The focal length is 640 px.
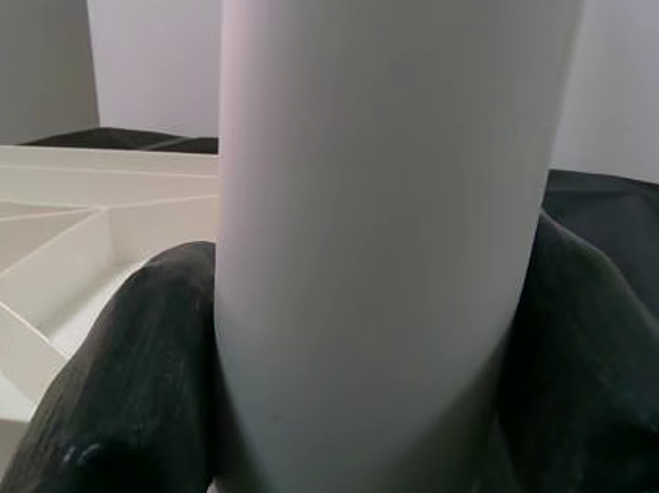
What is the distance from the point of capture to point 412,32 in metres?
0.055

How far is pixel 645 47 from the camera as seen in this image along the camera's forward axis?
0.442 metres

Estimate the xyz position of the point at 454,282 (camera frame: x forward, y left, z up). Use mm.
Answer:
(62, -12, -3)

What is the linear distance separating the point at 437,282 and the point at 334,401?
0.016 meters

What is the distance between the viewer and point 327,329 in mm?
63

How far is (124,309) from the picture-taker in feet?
0.218

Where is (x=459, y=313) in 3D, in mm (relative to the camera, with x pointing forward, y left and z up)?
(64, -13, -7)

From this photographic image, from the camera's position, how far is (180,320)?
0.218ft

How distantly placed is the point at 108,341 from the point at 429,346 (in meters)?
0.032

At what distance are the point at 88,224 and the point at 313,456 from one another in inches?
12.40

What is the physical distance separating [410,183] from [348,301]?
0.013 m

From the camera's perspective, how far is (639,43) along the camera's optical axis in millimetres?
443

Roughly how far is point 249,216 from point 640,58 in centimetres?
46.2

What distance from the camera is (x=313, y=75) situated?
57 millimetres

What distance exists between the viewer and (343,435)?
0.067 m

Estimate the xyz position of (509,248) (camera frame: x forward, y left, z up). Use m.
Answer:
(0.064, -0.018, 0.000)

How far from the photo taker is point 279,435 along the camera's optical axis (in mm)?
68

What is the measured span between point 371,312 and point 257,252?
1.3 centimetres
